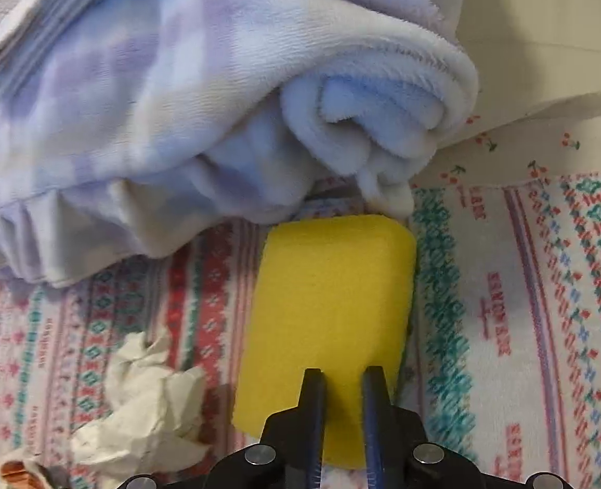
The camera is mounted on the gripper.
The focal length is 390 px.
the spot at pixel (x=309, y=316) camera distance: 11.9 centimeters
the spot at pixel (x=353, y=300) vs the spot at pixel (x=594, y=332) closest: the spot at pixel (x=353, y=300)
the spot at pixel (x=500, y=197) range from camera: 18.5 centimeters
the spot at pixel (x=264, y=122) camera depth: 13.1 centimeters
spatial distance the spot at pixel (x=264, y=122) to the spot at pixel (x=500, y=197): 13.0 centimeters
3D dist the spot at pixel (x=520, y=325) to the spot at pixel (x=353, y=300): 9.1 centimeters
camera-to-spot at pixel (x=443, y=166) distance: 20.6 centimeters
